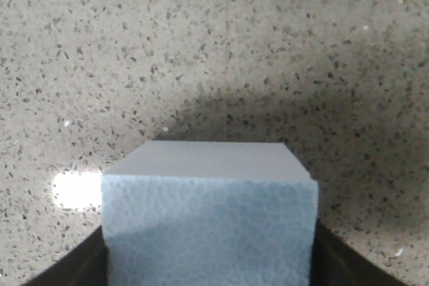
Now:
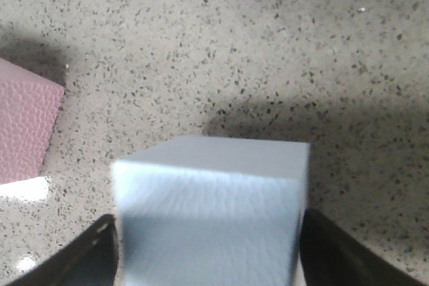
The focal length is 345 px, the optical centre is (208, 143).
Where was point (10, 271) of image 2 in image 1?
out of view
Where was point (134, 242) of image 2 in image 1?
moved
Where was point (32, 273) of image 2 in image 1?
on the gripper
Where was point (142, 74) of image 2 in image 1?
out of view
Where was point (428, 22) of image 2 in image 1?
out of view
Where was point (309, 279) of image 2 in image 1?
on the gripper
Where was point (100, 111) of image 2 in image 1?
out of view
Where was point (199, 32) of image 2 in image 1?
out of view
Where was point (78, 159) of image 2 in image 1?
out of view
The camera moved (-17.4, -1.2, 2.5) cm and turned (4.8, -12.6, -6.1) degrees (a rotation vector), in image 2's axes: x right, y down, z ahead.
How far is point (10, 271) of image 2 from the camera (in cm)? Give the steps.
Same point in image 1: out of view, so can't triangulate
Depth ≈ 22.5 cm
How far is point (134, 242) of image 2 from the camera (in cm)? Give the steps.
Same point in image 1: it moved, so can't triangulate
Depth ≈ 10.2 cm
